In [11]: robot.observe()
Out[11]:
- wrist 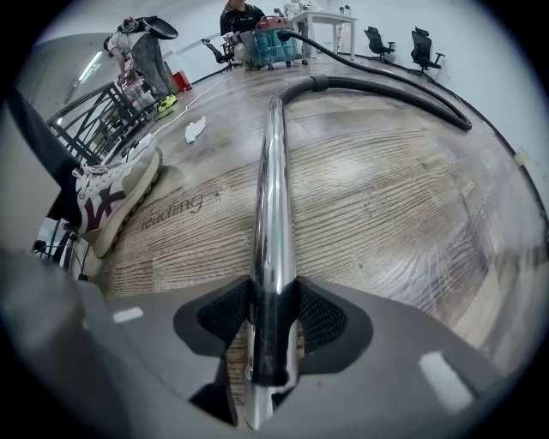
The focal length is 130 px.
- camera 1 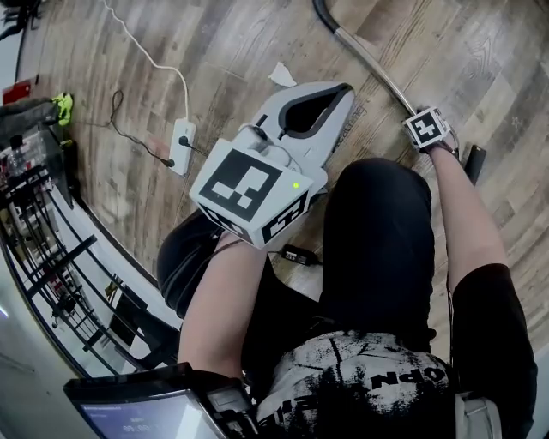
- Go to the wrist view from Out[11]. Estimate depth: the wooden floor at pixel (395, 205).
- I'd estimate 5 inches.
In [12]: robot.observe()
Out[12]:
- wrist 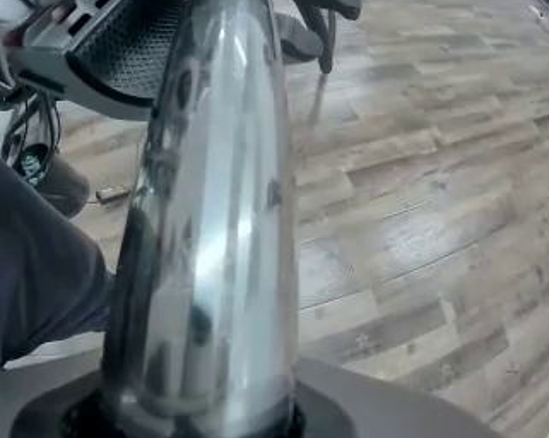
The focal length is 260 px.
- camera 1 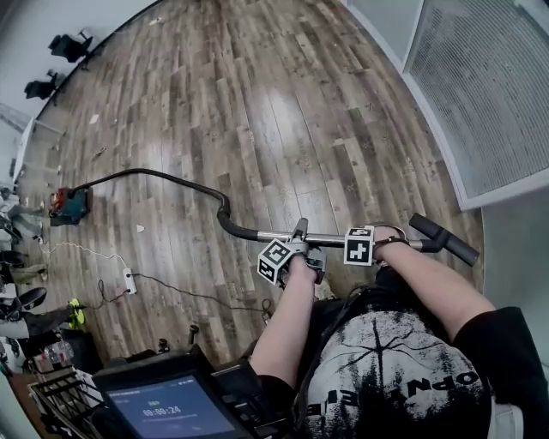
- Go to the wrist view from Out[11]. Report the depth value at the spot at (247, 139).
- Somewhere near 8 inches.
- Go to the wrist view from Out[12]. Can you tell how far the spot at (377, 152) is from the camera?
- 40 inches.
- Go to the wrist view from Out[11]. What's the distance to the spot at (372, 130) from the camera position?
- Close to 7 inches.
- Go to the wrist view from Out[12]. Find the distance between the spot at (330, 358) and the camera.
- It's roughly 29 inches from the lens.
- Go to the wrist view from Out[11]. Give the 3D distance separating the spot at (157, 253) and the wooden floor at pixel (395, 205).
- The distance is about 12 inches.
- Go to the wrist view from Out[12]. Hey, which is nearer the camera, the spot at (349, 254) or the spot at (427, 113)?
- I'd say the spot at (349, 254).
